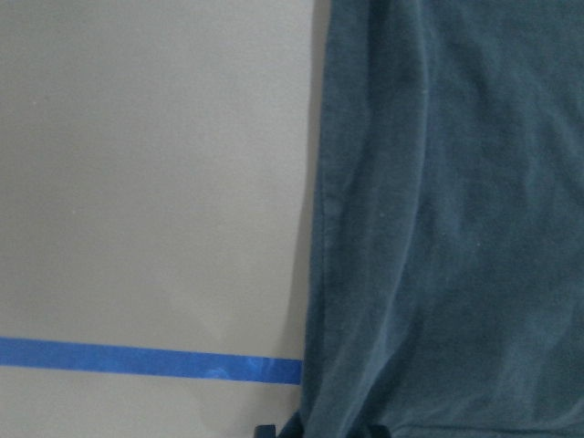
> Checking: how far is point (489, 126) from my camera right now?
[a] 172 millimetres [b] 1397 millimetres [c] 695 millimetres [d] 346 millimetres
[a]
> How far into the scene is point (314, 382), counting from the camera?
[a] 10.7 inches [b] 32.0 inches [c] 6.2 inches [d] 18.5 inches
[c]
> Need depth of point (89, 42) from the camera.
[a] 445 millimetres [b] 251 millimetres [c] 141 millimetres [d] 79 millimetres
[c]
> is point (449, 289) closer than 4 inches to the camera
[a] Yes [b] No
[b]
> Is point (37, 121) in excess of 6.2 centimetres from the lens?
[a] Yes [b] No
[a]
